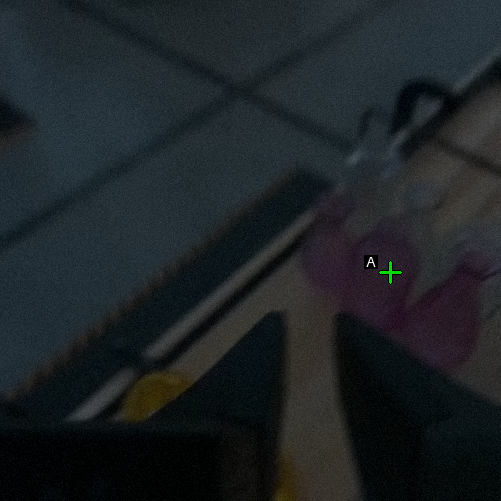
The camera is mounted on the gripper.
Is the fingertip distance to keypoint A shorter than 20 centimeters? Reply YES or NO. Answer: NO
